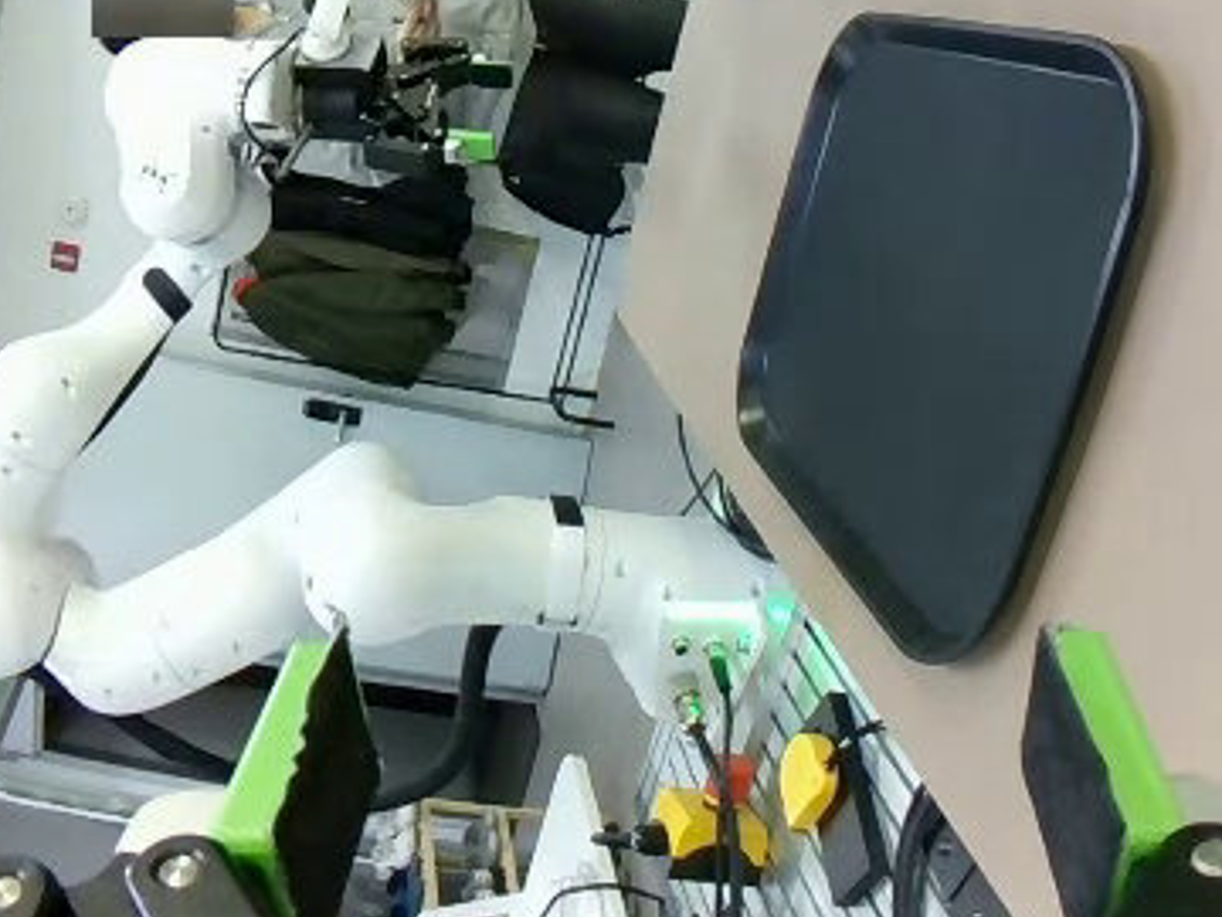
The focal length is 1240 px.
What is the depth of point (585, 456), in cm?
468.2
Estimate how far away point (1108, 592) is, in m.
0.406
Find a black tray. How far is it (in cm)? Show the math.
Pixel: (972, 161)
Endpoints: (854, 585), (1012, 30)
Size in pixels = sqrt((1012 - 854)**2 + (585 - 30)**2) = 577 px
True size ~ 26.4 cm
Depth = focal length * true size / size in pixels = 1240 * 26.4 / 577 = 56.7 cm
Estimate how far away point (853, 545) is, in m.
0.591
